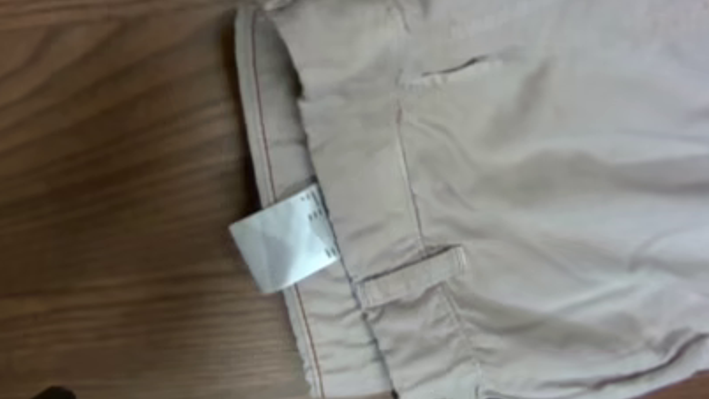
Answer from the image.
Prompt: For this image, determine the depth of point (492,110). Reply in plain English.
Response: Point (492,110) has a depth from the camera of 12 in.

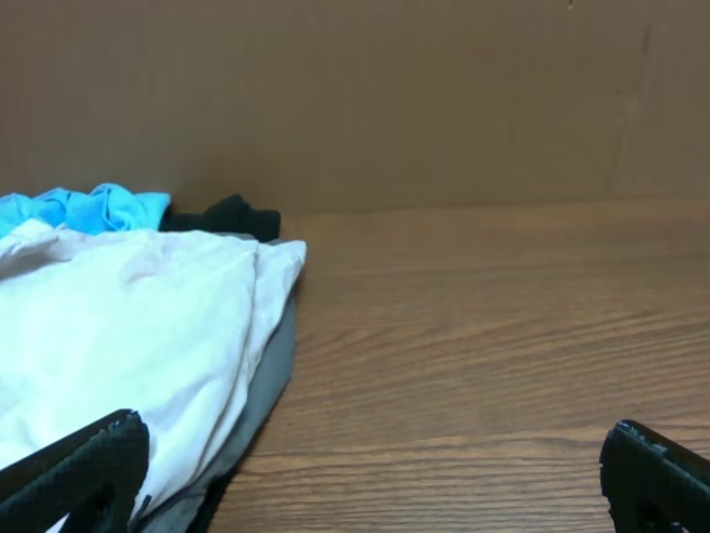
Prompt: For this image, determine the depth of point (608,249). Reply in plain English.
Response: Point (608,249) has a depth from the camera of 20 in.

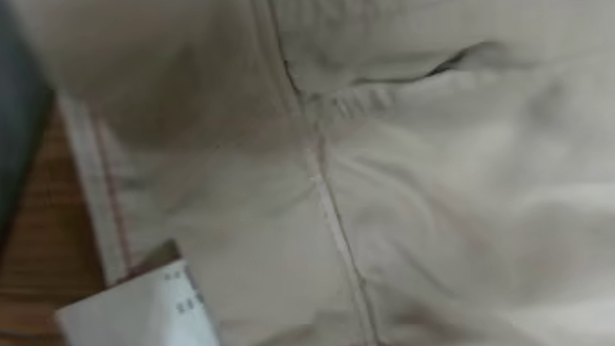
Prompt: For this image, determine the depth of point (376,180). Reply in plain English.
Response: Point (376,180) has a depth from the camera of 7 in.

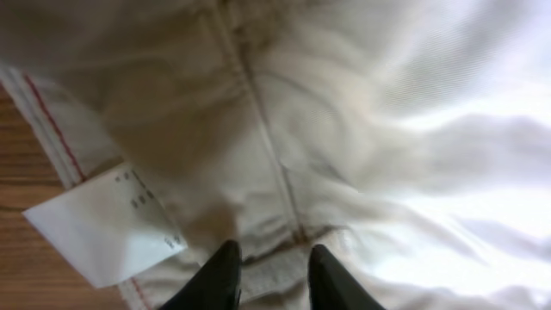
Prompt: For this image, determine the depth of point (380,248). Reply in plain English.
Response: Point (380,248) has a depth from the camera of 5 in.

